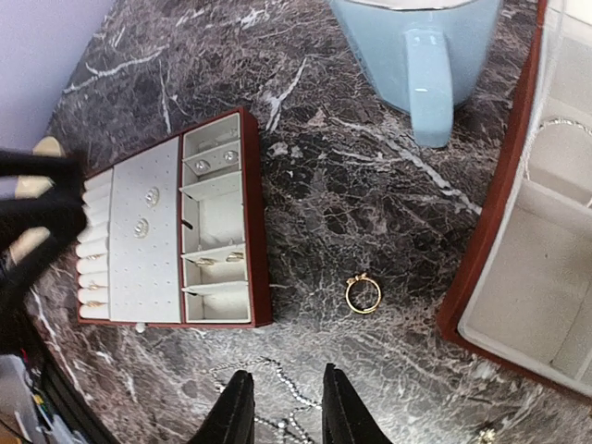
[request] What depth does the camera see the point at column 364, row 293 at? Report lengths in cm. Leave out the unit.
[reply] 18.6
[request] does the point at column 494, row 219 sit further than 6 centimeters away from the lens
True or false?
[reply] true
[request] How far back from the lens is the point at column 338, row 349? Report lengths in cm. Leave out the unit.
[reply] 18.5
